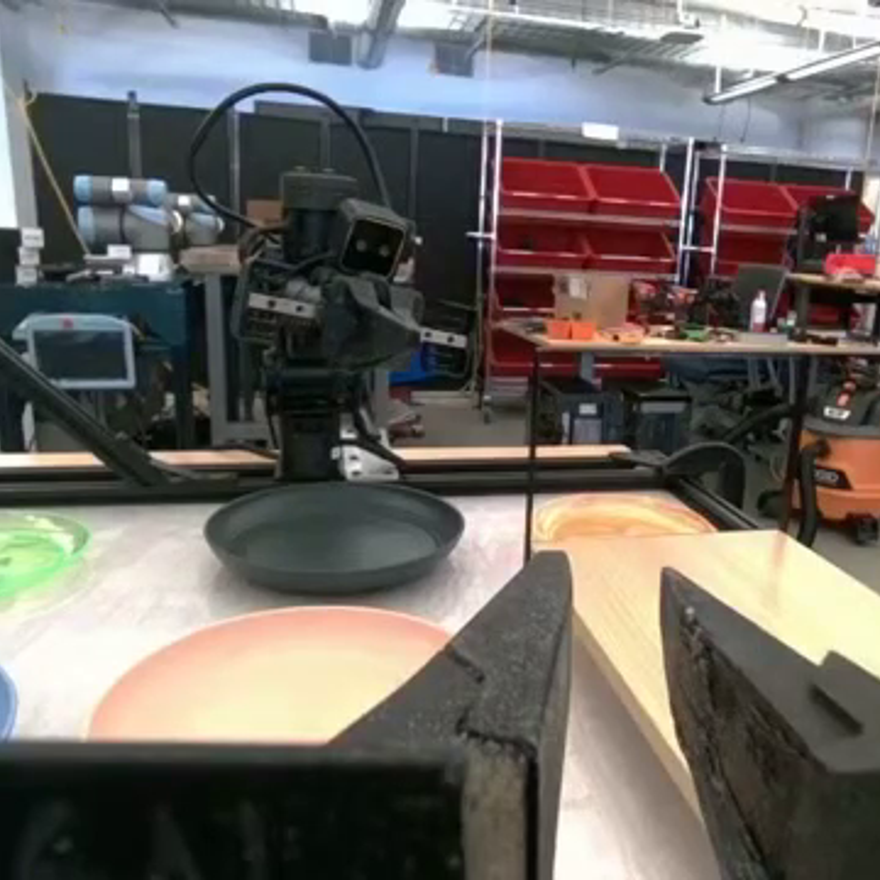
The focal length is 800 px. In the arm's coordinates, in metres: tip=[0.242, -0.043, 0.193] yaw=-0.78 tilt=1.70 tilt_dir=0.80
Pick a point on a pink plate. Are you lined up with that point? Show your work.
Pink plate: pixel (270, 675)
Where the gripper would land if lowered straight down: below the picture
Error right in the picture: about -0.143 m
Error up in the picture: about 0.290 m
Picture right, in the arm's axes = (cos(yaw), sin(yaw)) = (cos(-0.78), sin(-0.78)) = (0.711, -0.703)
Picture up, in the arm's axes = (-sin(yaw), cos(yaw)) = (0.703, 0.711)
Move = error right * picture right + error up * picture up = -0.143 * (0.711, -0.703) + 0.290 * (0.703, 0.711) = (0.102, 0.307) m
Target = tip + move = (0.242, -0.043) + (0.102, 0.307) = (0.344, 0.264) m
Distance to move = sqrt(0.102^2 + 0.307^2) = 0.324 m
Lined up (within 0.02 m)? 0.324 >= 0.02, so no
